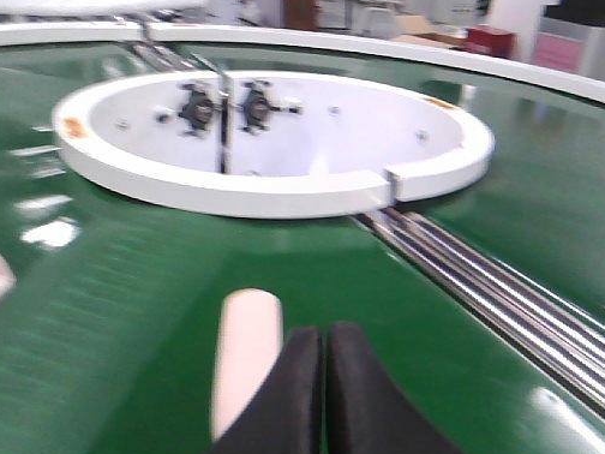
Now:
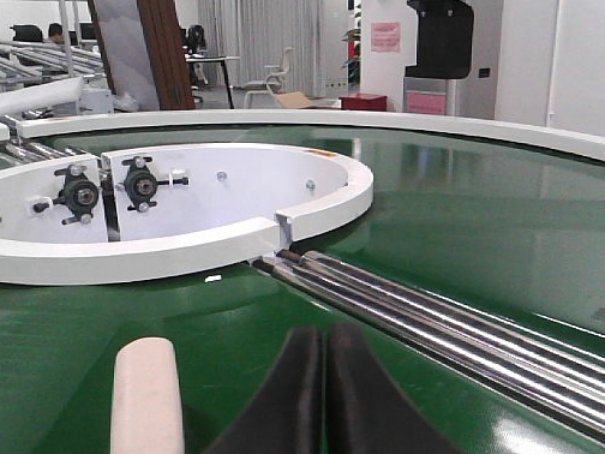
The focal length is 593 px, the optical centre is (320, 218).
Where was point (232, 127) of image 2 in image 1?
[350, 56]
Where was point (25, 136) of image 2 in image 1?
[155, 39]
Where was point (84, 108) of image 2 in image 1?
[211, 15]
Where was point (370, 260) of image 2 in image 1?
[471, 232]
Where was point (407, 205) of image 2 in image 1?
[520, 177]
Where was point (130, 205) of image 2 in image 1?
[244, 127]
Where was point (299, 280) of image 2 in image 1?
[398, 243]
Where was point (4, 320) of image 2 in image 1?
[126, 233]
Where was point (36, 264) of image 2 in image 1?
[158, 185]
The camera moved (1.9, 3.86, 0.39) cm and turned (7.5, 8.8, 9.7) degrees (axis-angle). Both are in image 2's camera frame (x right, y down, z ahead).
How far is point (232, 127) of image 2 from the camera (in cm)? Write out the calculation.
Same point in image 1: (350, 56)
Lens distortion: small
Without the rotation = (350, 56) rotated by (-7.5, -8.8, -9.7) degrees = (239, 141)
Parallax in y = 141 - 127 = 14 px
Pixels from centre = 141 - 218 = -77 px
Depth = (focal length * move down - pixels from centre * move ahead) / parallax = (593 * 3.86 - (-77) * 0.39) / 14 = (2288.98 - (-30.03)) / 14 = 2319.01 / 14 = 165.6 cm
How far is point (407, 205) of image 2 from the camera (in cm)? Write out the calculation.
Same point in image 1: (520, 177)
Lens distortion: small
Without the rotation = (520, 177) rotated by (-7.5, -8.8, -9.7) degrees = (420, 230)
Parallax in y = 230 - 205 = 25 px
Pixels from centre = 230 - 218 = 12 px
Depth = (focal length * move down - pixels from centre * move ahead) / parallax = (593 * 3.86 - 12 * 0.39) / 25 = (2288.98 - 4.68) / 25 = 2284.3 / 25 = 91.4 cm
